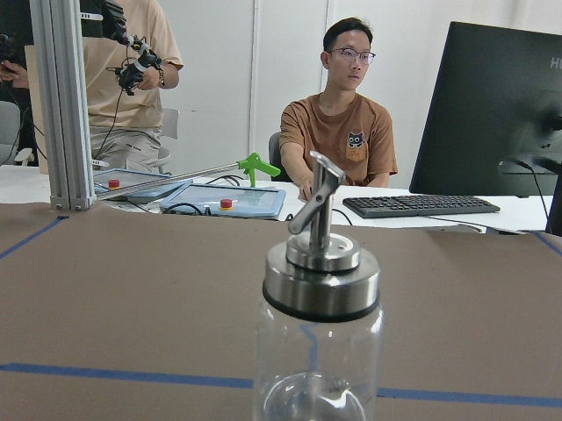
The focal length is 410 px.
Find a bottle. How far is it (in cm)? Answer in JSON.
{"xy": [319, 331], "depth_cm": 15.6}
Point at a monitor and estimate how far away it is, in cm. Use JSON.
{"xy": [494, 117], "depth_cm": 77.0}
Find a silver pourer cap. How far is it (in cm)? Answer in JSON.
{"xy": [320, 276], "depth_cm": 16.0}
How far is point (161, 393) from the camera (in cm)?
32.0
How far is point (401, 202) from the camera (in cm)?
117.9
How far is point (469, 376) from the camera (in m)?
0.358
